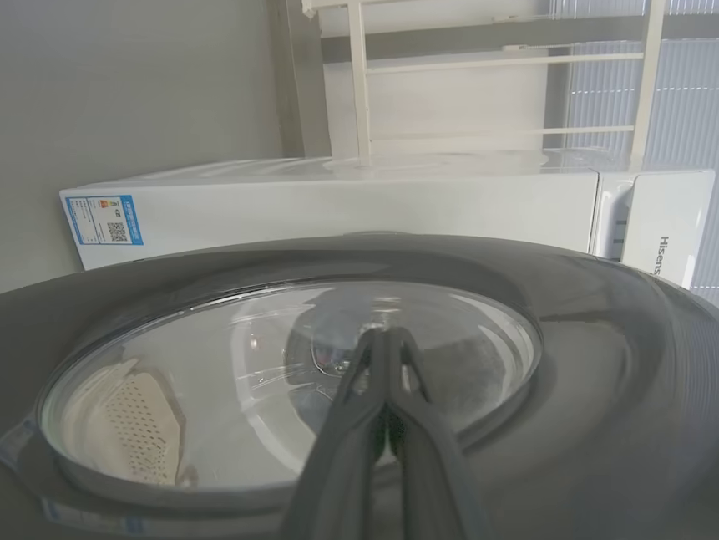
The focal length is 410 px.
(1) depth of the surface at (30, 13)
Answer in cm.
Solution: roughly 51.2 cm
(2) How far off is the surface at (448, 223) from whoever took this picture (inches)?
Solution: roughly 17.7 in
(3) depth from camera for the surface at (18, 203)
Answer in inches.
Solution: roughly 20.2 in
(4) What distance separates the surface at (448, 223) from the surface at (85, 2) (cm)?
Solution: roughly 59.6 cm
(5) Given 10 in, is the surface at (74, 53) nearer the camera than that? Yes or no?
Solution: no
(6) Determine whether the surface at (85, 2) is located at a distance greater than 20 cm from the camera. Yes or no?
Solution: yes
